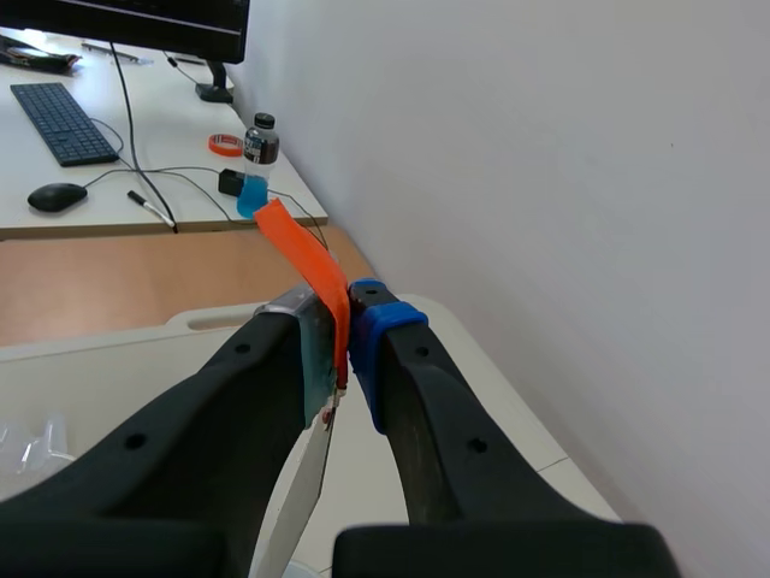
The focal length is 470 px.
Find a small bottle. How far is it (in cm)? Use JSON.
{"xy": [260, 141], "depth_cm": 91.5}
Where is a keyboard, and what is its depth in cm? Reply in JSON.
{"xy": [65, 127], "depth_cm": 105.1}
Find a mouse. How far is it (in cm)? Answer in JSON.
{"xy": [52, 198], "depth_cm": 84.7}
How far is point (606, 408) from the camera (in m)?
0.606
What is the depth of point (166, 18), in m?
1.121
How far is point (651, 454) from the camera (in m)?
0.564
